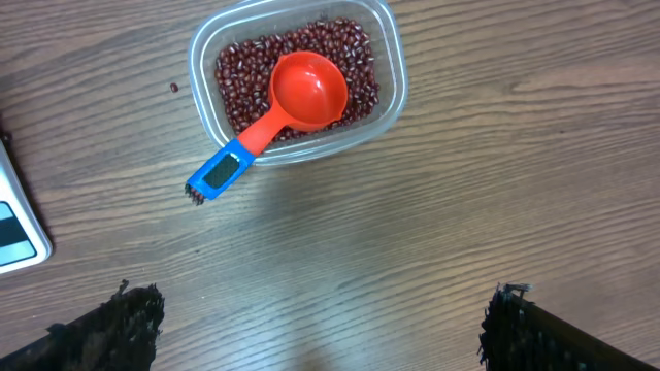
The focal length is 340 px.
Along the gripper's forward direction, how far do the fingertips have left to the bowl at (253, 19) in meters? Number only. 0.201
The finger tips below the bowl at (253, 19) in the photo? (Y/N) Y.
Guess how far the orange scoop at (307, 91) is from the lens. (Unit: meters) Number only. 0.272
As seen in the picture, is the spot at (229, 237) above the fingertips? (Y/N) Y.
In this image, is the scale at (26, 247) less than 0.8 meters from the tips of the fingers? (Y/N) Y.
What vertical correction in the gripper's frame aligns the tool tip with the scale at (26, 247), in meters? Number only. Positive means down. 0.104
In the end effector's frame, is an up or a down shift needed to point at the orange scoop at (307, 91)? up
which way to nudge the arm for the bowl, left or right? left
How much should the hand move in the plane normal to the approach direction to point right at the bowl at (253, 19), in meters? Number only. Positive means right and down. -0.056, -0.080
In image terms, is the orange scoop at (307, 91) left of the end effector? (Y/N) Y.
